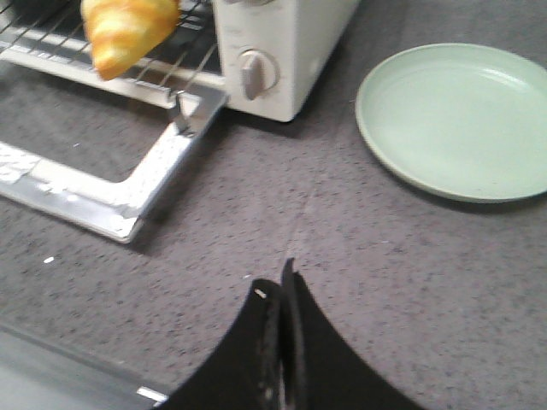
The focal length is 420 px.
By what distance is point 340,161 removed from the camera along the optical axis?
391 millimetres

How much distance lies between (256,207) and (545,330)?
22.9cm

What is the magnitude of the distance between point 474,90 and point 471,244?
0.181 m

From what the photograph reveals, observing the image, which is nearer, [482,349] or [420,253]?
[482,349]

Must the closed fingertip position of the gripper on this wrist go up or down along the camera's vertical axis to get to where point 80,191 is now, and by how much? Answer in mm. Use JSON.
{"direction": "up", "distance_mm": 35}

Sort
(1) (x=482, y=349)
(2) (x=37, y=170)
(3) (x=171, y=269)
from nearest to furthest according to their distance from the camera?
(1) (x=482, y=349) < (3) (x=171, y=269) < (2) (x=37, y=170)

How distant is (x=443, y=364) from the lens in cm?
28.2

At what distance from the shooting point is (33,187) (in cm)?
34.0

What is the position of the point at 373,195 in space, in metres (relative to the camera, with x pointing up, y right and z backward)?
(0.000, 0.090, -0.367)

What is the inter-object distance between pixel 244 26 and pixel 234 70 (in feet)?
0.146

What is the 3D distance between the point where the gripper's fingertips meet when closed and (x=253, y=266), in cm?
21.6

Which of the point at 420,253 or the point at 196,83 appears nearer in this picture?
the point at 420,253

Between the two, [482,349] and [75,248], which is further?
[75,248]

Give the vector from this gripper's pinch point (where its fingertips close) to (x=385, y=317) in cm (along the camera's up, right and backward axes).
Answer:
(-5.5, 7.8, -18.5)

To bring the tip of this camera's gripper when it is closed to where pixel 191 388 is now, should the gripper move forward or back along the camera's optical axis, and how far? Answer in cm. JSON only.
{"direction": "back", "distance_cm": 5.0}

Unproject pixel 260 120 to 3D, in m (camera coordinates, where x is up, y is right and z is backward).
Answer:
(0.075, -0.011, -0.426)

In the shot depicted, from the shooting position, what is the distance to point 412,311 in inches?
11.95

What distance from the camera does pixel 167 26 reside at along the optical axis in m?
0.363

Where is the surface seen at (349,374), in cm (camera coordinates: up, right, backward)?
(-2.9, 1.3, -6.9)

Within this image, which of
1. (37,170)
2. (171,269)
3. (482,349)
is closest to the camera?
(482,349)

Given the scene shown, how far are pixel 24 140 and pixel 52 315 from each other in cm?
19.7

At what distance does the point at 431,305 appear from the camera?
306 millimetres

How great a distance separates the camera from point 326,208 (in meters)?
0.359

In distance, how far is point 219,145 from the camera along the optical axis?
40.8 centimetres

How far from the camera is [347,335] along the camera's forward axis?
0.295m

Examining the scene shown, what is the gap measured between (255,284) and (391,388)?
0.047 metres

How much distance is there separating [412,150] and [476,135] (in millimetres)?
65
